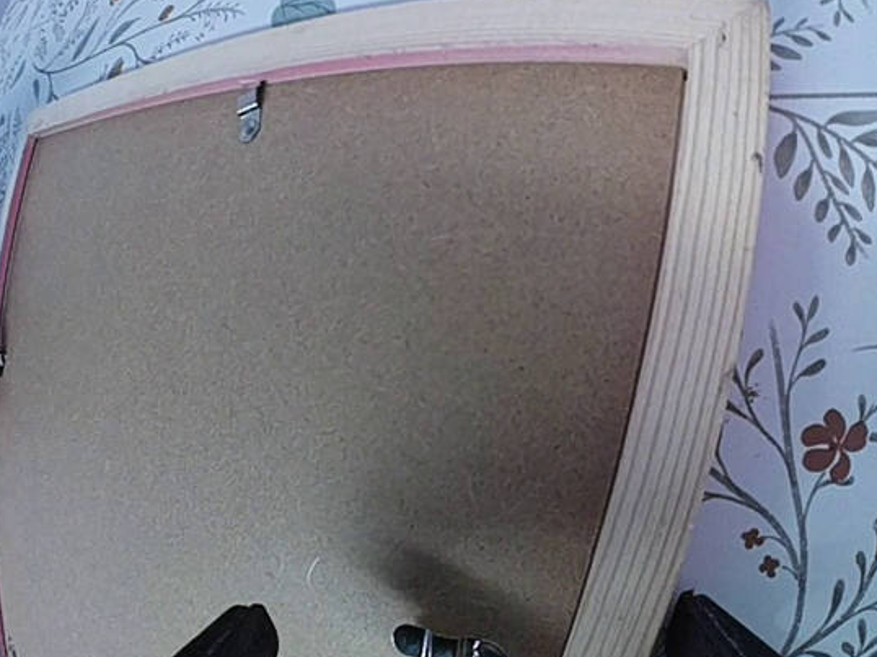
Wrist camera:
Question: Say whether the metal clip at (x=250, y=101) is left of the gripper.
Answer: yes

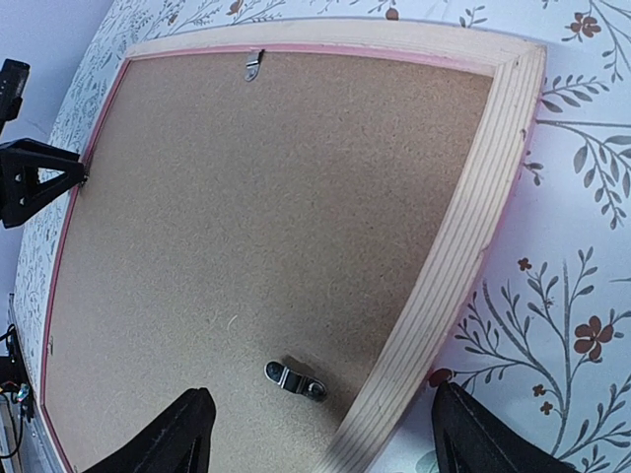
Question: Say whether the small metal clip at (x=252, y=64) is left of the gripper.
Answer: yes

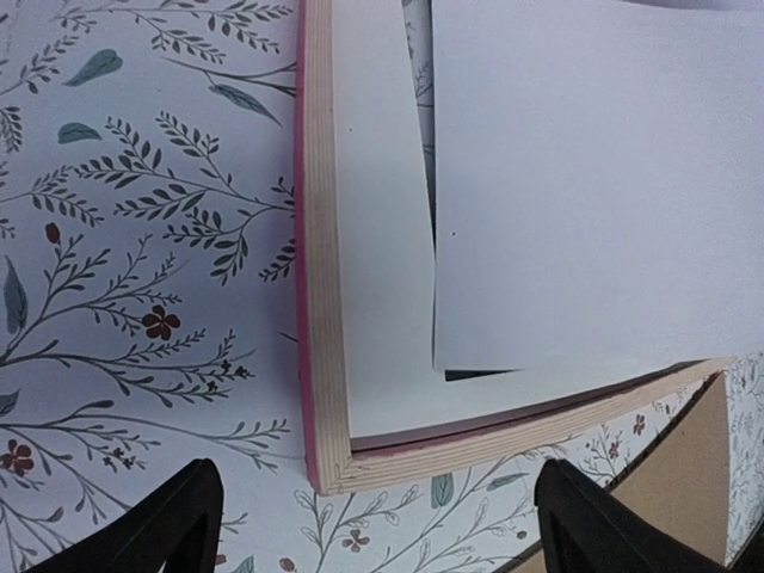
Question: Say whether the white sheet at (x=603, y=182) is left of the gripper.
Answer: no

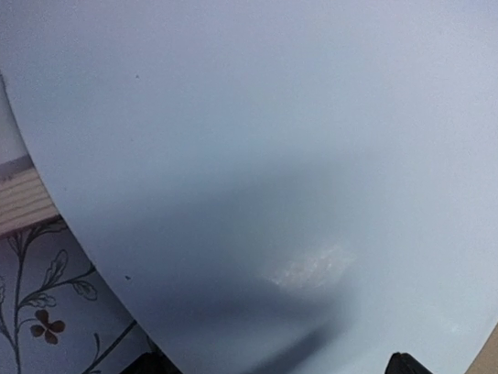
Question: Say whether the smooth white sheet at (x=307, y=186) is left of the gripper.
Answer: no

